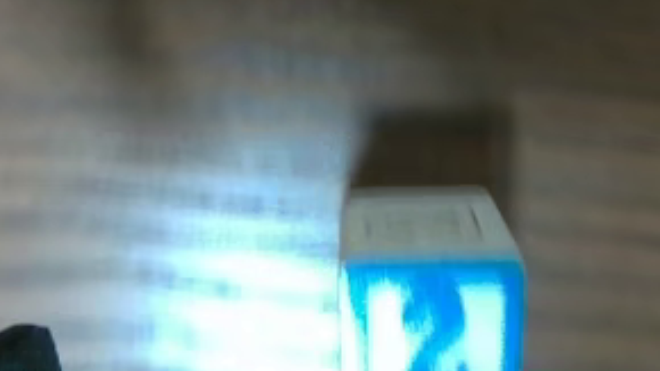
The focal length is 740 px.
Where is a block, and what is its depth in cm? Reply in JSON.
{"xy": [429, 251], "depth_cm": 12.0}
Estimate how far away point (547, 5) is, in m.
0.14
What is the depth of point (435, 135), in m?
0.14
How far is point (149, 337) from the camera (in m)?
0.15
